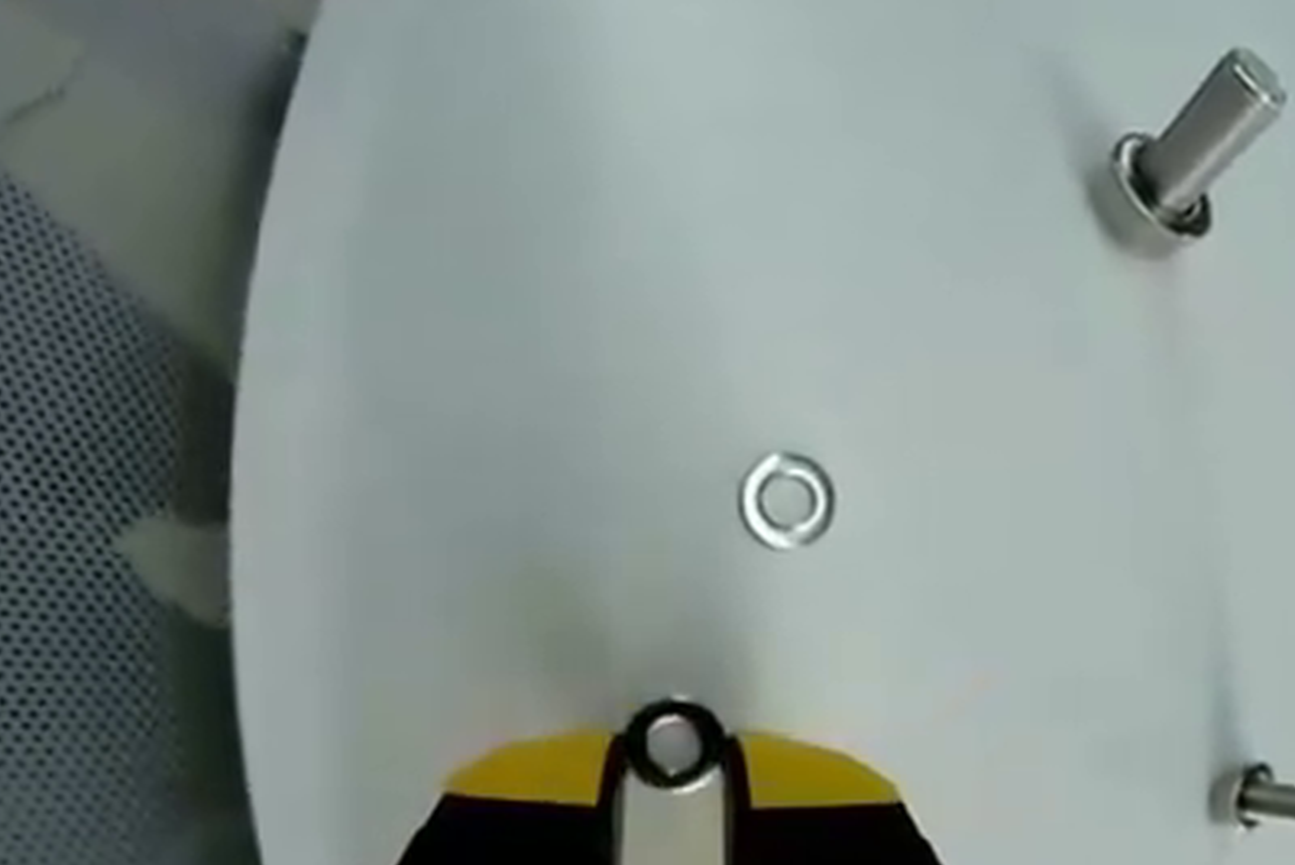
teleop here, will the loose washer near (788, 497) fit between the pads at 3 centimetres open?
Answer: yep
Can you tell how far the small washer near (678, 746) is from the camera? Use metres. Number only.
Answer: 0.119
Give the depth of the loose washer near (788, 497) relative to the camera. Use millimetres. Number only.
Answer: 134
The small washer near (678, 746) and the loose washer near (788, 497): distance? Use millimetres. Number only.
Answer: 53
